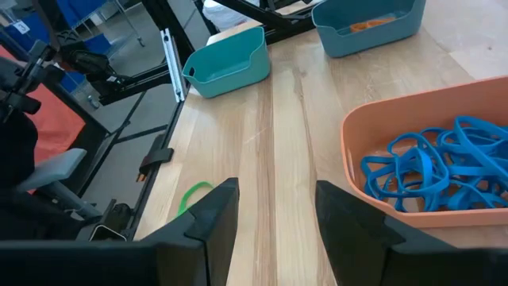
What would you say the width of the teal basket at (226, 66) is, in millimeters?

143 millimetres, roughly.

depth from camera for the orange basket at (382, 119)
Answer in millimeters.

It's about 237 millimetres away.

